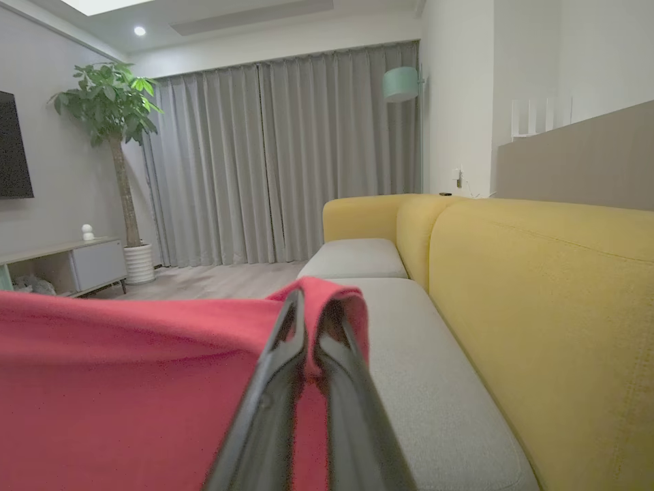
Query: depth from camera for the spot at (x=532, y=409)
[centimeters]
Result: 53.2 centimeters.
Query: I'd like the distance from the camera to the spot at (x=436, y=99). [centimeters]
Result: 265.8 centimeters.
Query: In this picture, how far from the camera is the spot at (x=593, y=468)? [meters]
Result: 0.405 meters.
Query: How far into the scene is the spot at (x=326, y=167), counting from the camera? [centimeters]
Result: 351.0 centimeters.
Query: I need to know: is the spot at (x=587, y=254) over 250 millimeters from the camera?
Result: Yes.
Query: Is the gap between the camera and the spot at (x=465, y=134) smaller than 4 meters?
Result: Yes.
